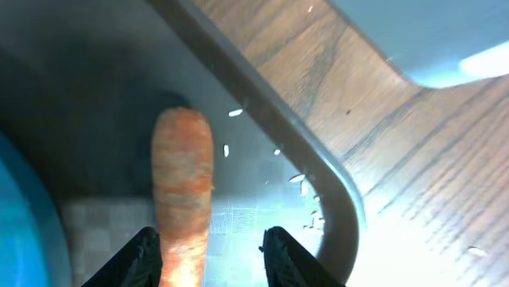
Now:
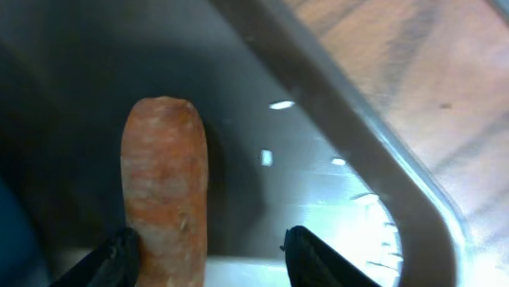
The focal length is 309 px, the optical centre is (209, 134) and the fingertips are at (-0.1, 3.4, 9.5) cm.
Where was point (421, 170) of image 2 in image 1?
[334, 159]
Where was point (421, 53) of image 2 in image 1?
[329, 75]
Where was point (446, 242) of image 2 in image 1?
[352, 211]
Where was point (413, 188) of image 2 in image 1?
[330, 172]
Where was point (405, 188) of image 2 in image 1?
[324, 172]
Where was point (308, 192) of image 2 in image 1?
[258, 176]
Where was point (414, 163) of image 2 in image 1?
[330, 155]
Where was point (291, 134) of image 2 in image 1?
[244, 134]
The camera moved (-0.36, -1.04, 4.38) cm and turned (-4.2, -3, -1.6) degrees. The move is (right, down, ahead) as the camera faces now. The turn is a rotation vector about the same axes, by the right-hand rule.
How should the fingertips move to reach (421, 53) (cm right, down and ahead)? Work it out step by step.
Match in image 1: (329, 75)
Lens distortion: small
With the camera's turn undone = (329, 75) rotated by (4.2, 3, 1.6) degrees = (352, 53)
Parallax in x = 352 − 421 = -69 px
Pixels from centre = 352 − 209 = 143 px
Depth = (focal length × move right − pixels from centre × move ahead) ÷ parallax = (309 × (-0.36) − 143 × 4.38) ÷ (-69) = (-111.24 − 626.34) ÷ (-69) = -737.58 ÷ (-69) = 10.7 cm
Right of the camera ≈ 7.5 cm
Down from the camera ≈ -2.8 cm
Offset = (right, down, depth) − fingertips = (7.5, -2.8, 10.7) − (-0.1, 3.4, 9.5) = (7.6, -6.2, 1.2) cm
Would the fingertips close on that exact spot? no
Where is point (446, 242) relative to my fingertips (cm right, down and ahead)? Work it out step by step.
Match in image 1: (352, 211)
Lens distortion: small
With the camera's turn undone = (352, 211) rotated by (4.2, 3, 1.6) degrees = (368, 193)
Parallax in x = 368 − 446 = -78 px
Pixels from centre = 368 − 209 = 159 px
Depth = (focal length × move right − pixels from centre × move ahead) ÷ parallax = (309 × (-0.36) − 159 × 4.38) ÷ (-78) = (-111.24 − 696.42) ÷ (-78) = -807.66 ÷ (-78) = 10.4 cm
Right of the camera = (x − centre x) × depth ÷ focal length = (446 − 209) × 10.4 ÷ 309 = 8.0 cm
Down from the camera = (y − centre y) × depth ÷ focal length = (242 − 134) × 10.4 ÷ 309 = 3.6 cm
Offset = (right, down, depth) − fingertips = (8.0, 3.6, 10.4) − (-0.1, 3.4, 9.5) = (8.1, 0.2, 0.9) cm
Would the fingertips close on that exact spot? no
